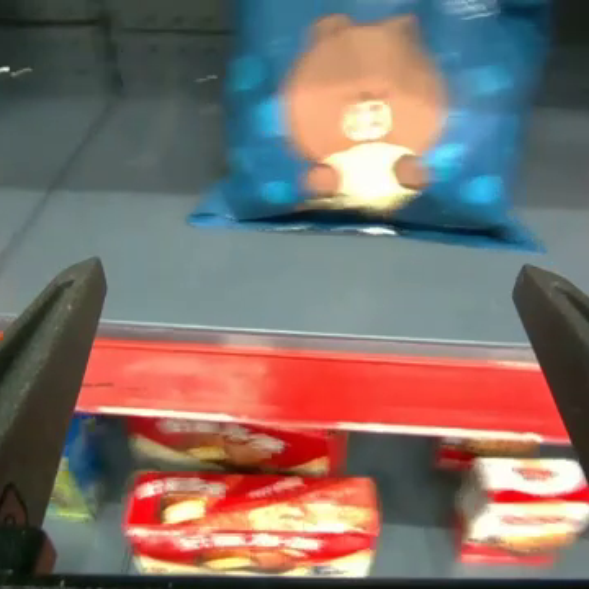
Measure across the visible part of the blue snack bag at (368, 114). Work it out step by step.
Real size ≈ 16.9 cm
Edge pixels: (227, 107), (521, 123)
Apparent size = √((521 - 227)² + (123 - 107)²) = 294 px
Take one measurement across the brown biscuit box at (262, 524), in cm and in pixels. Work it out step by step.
Real size ≈ 23.8 cm
Edge pixels: (125, 522), (378, 526)
Apparent size = √((378 - 125)² + (526 - 522)²) = 253 px
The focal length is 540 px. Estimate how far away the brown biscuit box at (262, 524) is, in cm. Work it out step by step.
Distance = focal length × real size / apparent size = 540 × 23.8 / 253 = 50.8 cm
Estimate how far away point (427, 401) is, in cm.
27.6
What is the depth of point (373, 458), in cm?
64.5
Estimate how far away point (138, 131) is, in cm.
43.0
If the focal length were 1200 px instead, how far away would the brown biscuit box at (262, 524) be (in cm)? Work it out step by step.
Distance = focal length × real size / apparent size = 1200 × 23.8 / 253 = 112.9 cm
